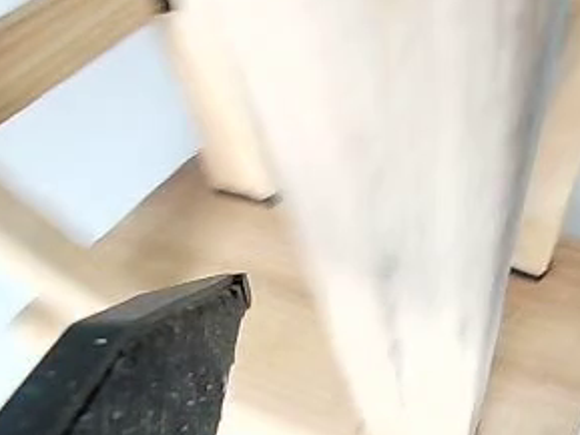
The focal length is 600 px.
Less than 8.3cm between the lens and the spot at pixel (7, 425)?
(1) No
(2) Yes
(2)
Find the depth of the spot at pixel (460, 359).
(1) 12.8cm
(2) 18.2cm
(1)
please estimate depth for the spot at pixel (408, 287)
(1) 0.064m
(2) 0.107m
(2)
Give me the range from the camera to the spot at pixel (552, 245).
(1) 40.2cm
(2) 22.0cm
(2)
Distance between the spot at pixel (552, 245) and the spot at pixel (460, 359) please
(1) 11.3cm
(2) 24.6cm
(1)
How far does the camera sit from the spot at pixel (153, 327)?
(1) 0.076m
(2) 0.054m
(1)
